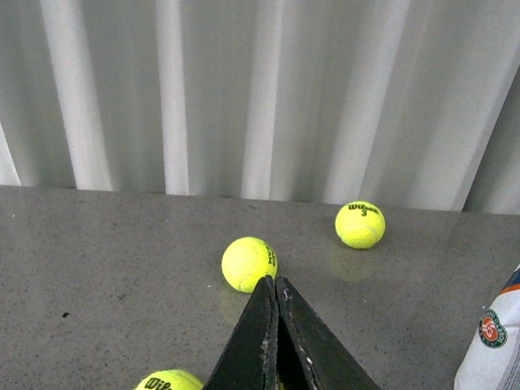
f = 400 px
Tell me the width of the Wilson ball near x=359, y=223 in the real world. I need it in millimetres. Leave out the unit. 67
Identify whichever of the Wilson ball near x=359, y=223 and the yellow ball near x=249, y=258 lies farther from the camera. Wilson ball
